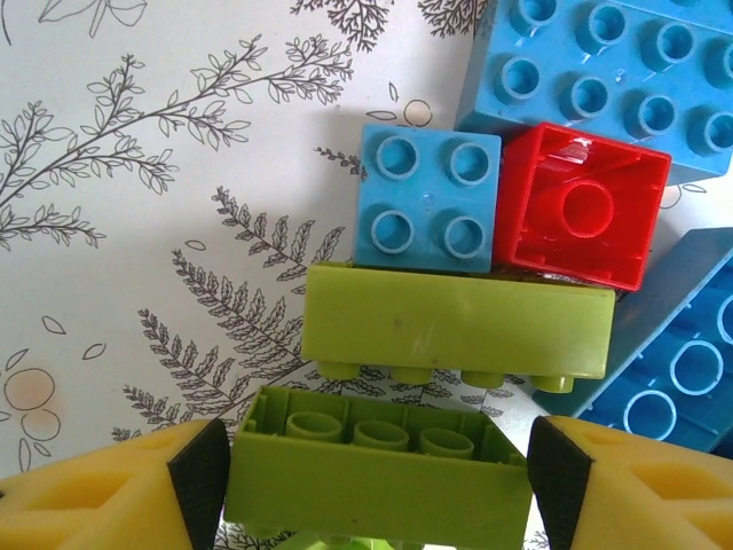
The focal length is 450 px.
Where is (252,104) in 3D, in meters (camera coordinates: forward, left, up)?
(0.115, 0.031, 0.044)

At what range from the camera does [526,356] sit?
9.4 centimetres

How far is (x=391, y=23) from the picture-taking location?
4.57 inches

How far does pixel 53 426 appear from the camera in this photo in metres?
0.117

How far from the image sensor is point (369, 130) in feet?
0.322

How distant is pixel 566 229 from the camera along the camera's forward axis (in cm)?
10.1

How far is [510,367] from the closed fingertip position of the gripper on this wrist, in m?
0.032

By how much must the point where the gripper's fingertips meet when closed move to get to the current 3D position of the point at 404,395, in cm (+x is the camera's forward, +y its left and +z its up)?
(2.9, -0.8, 0.1)

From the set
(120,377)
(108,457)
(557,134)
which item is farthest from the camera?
(120,377)

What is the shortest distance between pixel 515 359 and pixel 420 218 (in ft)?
0.119

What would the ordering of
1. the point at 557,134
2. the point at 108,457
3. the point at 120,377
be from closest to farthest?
1. the point at 108,457
2. the point at 557,134
3. the point at 120,377

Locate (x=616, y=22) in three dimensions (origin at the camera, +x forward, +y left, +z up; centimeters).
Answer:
(10.1, -5.6, 5.8)

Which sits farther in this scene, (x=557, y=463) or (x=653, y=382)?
(x=653, y=382)

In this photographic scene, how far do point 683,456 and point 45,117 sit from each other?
155 millimetres

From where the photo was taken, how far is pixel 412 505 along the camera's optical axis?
0.292 feet

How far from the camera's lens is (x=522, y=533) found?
90 millimetres

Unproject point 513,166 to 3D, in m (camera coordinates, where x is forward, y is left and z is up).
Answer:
(0.104, -0.034, 0.026)

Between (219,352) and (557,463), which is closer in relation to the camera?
(557,463)

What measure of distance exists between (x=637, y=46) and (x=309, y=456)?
0.116 m

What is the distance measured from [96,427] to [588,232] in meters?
0.135

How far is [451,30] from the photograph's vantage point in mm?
117

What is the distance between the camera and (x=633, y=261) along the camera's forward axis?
0.333 ft

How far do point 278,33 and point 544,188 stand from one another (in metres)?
0.078

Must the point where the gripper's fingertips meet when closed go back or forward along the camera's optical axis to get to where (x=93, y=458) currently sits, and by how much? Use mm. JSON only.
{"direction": "back", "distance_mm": 21}

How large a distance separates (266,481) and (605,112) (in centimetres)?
11.0

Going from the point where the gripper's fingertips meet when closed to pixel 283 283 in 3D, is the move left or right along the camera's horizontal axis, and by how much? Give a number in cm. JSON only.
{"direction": "left", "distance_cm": 2.5}
